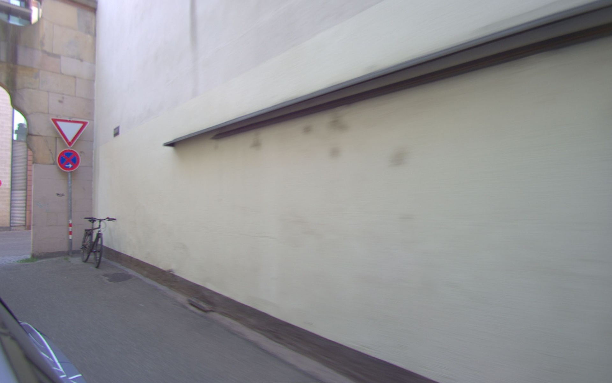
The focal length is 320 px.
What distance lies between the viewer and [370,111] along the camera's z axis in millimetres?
2433

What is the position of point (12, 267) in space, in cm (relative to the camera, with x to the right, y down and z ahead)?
(-673, 175, 742)

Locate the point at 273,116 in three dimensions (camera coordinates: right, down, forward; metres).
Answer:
(-0.29, -0.73, 3.23)

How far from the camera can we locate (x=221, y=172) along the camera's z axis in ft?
13.1

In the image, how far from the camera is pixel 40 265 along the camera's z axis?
25.1 ft

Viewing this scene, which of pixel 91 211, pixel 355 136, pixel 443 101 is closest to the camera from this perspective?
pixel 443 101

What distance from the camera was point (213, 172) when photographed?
414 centimetres

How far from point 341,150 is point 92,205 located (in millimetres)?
8940

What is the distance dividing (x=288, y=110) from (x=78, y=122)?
8186 mm

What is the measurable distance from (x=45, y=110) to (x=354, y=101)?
947 cm

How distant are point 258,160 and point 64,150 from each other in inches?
306

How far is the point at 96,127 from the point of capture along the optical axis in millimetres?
8997

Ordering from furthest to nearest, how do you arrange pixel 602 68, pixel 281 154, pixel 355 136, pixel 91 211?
1. pixel 91 211
2. pixel 281 154
3. pixel 355 136
4. pixel 602 68

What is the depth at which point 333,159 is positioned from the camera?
8.87 feet

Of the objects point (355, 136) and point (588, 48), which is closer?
point (588, 48)

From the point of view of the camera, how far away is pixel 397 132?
229 centimetres

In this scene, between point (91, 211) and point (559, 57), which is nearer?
point (559, 57)

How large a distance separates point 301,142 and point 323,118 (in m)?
0.33

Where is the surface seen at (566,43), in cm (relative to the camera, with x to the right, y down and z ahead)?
(134, -72, 161)

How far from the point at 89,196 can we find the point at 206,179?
22.5ft

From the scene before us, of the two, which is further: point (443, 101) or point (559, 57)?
point (443, 101)

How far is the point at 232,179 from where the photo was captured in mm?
3828

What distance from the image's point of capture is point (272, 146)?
330cm
